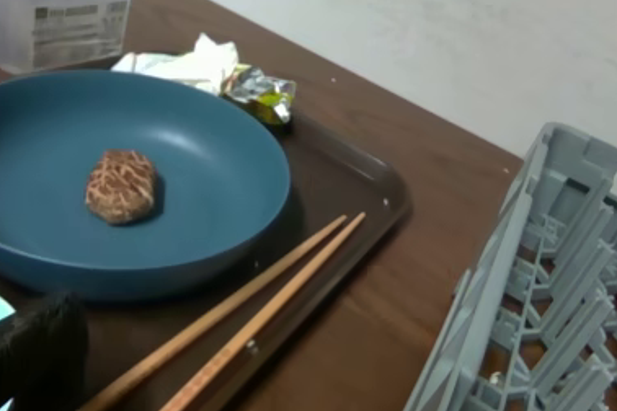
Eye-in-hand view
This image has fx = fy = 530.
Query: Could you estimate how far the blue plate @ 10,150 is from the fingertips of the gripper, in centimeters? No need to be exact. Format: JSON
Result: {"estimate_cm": 33}
